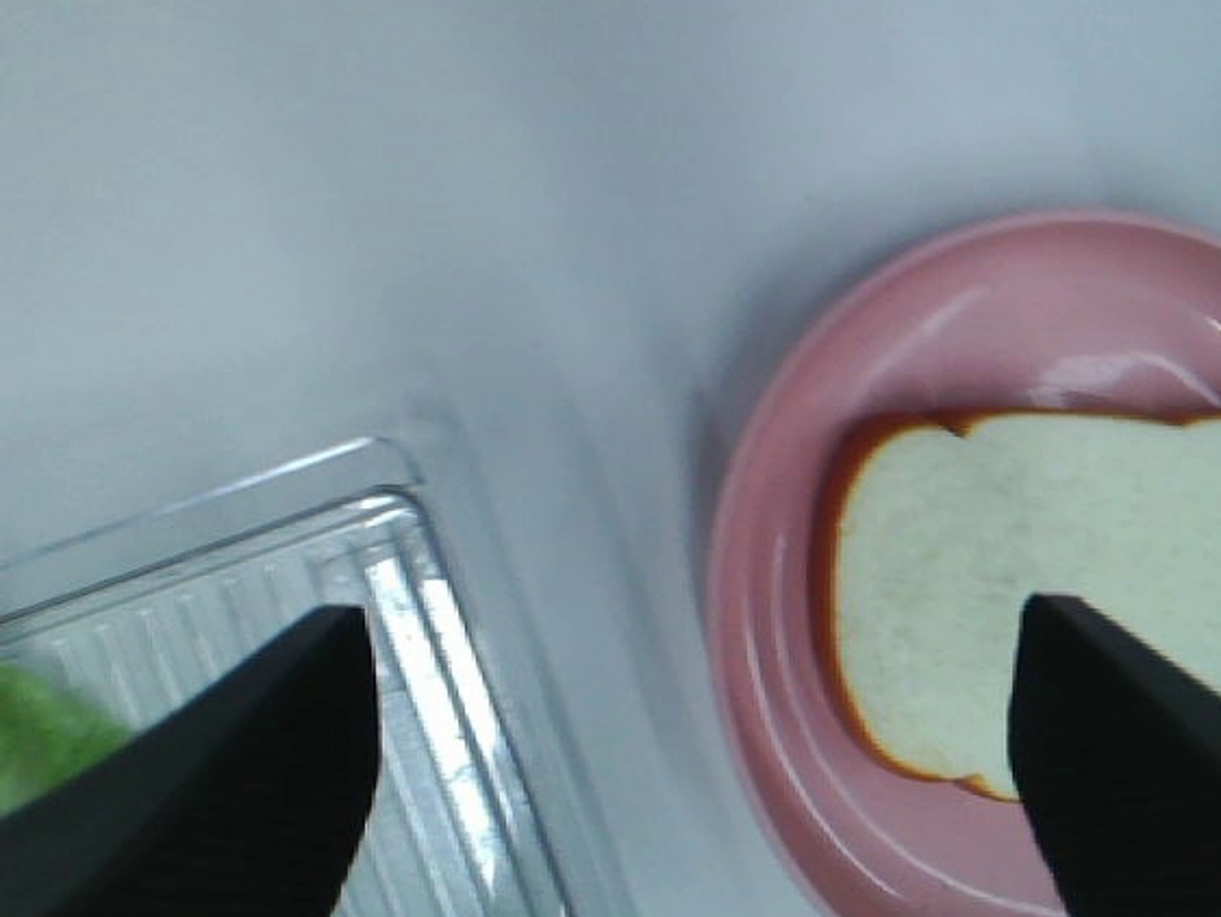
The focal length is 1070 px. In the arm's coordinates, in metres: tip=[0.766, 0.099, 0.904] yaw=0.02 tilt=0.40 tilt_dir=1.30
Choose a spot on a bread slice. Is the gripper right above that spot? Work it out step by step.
Bread slice: at (952, 516)
Going straight down, the gripper lands at: (600, 517)
Offset right in the picture: about 0.090 m
Offset up in the picture: about 0.003 m
Picture right, in the arm's axes = (cos(yaw), sin(yaw)) = (cos(0.02), sin(0.02)) = (1.000, 0.020)
Picture up, in the arm's axes = (-sin(yaw), cos(yaw)) = (-0.020, 1.000)
Move = offset right * picture right + offset up * picture up = 0.090 * (1.000, 0.020) + 0.003 * (-0.020, 1.000) = (0.090, 0.005) m
New position = tip + move = (0.766, 0.099) + (0.090, 0.005) = (0.856, 0.104) m
Distance to move = sqrt(0.090^2 + 0.005^2) = 0.090 m
Lined up (within 0.02 m)? 0.090 >= 0.02, so no
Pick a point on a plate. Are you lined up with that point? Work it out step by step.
Plate: at (1078, 309)
Going straight down, the gripper lands at: (600, 517)
Offset right in the picture: about 0.131 m
Offset up in the picture: about 0.060 m
Picture right, in the arm's axes = (cos(yaw), sin(yaw)) = (cos(0.02), sin(0.02)) = (1.000, 0.020)
Picture up, in the arm's axes = (-sin(yaw), cos(yaw)) = (-0.020, 1.000)
Move = offset right * picture right + offset up * picture up = 0.131 * (1.000, 0.020) + 0.060 * (-0.020, 1.000) = (0.130, 0.063) m
New position = tip + move = (0.766, 0.099) + (0.130, 0.063) = (0.896, 0.162) m
Distance to move = sqrt(0.130^2 + 0.063^2) = 0.144 m
Lined up (within 0.02 m)? 0.144 >= 0.02, so no
